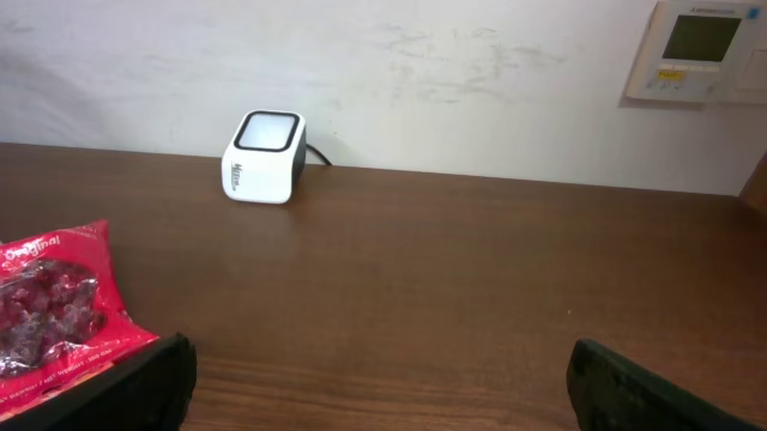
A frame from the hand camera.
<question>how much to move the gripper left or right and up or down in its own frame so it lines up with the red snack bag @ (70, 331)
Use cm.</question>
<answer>left 20.6cm / down 10.5cm</answer>
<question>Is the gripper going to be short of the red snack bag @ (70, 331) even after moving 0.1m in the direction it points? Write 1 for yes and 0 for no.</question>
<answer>1</answer>
